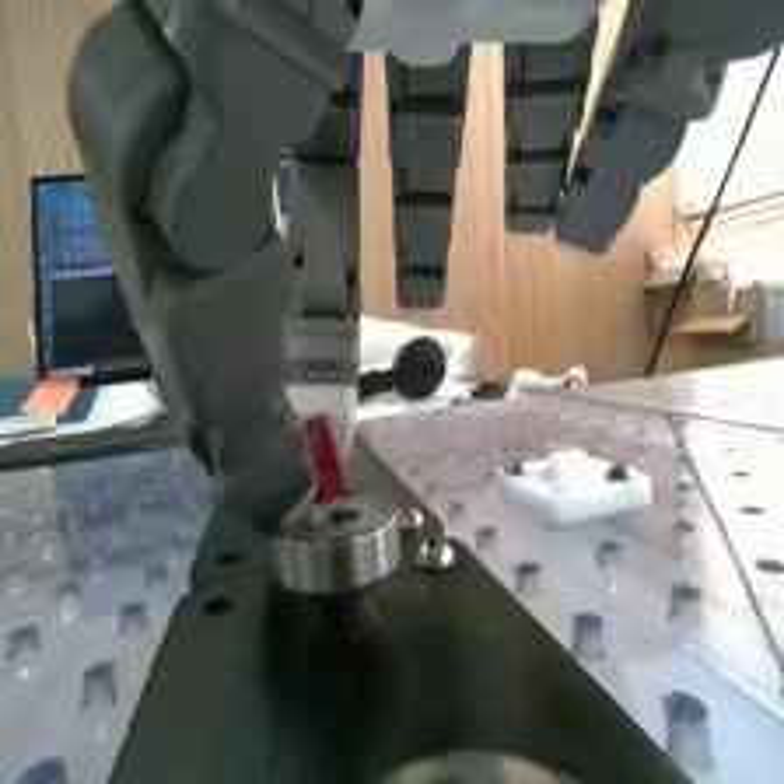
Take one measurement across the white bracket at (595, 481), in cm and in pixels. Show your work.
Real size ≈ 4.5 cm
Endpoints: (509, 496), (647, 473)
Apparent size = sqrt((647 - 509)^2 + (496 - 473)^2) = 140 px
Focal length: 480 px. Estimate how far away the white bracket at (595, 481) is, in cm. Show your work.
Distance = focal length * real size / apparent size = 480 * 4.5 / 140 = 15.4 cm
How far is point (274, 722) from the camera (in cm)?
6.9
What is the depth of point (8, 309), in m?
2.35
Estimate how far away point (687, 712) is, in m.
0.08
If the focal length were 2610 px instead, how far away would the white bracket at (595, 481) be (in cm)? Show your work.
Distance = focal length * real size / apparent size = 2610 * 4.5 / 140 = 83.9 cm
